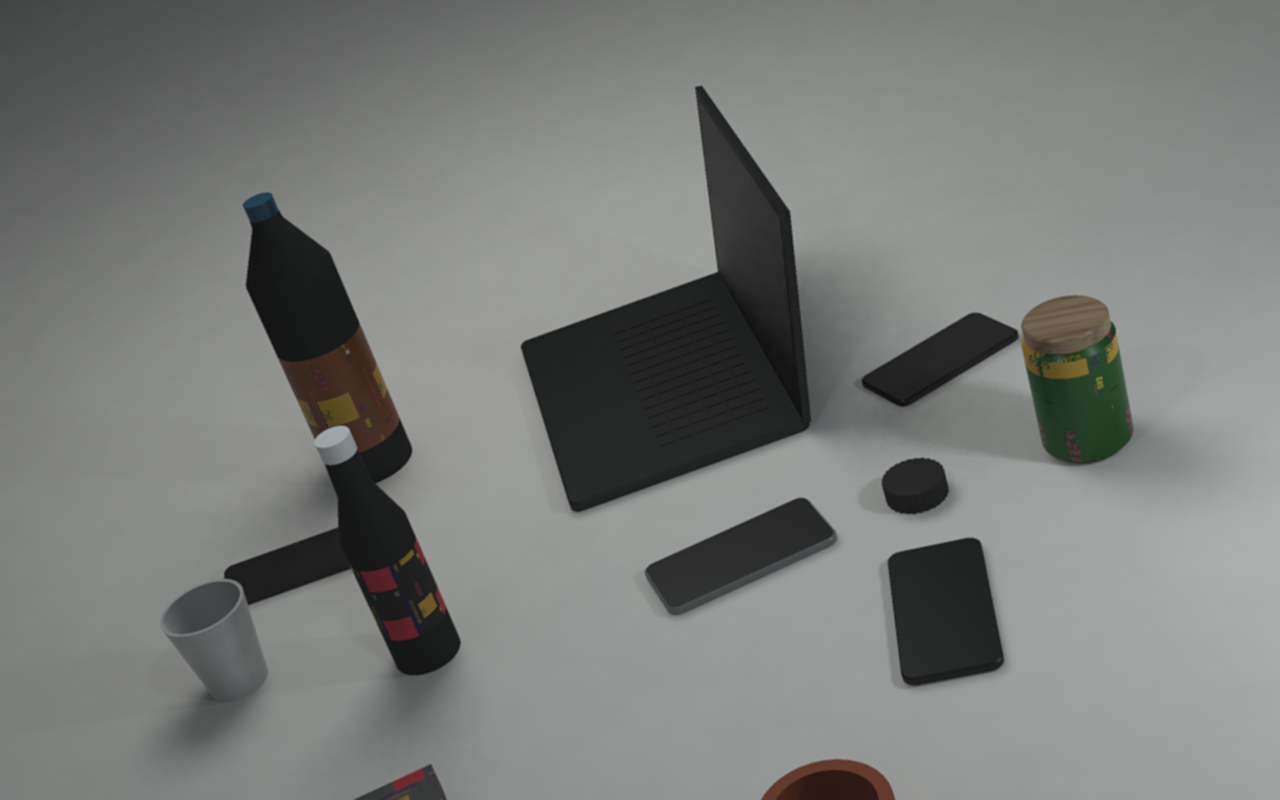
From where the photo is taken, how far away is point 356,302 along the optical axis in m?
2.256

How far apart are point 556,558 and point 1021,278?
55.9 cm

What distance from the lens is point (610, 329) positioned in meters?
1.984

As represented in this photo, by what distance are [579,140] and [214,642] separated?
109.6cm

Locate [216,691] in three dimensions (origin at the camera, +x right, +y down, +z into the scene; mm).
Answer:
(-372, 256, 1624)

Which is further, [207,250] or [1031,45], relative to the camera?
[207,250]

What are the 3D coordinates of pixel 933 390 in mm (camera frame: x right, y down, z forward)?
(274, -9, 1724)

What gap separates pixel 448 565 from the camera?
1.713 m

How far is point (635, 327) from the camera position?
1972mm

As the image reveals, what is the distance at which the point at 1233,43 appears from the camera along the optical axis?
2.163 m

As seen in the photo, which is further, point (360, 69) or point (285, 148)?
point (360, 69)

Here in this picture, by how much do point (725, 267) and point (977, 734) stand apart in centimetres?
75.7

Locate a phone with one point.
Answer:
[739,555]

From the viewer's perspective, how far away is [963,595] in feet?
4.769

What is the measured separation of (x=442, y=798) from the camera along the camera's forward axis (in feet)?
4.584

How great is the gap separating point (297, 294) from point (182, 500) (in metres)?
0.327

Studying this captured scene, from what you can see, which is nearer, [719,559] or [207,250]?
[719,559]

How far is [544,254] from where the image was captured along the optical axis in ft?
7.275
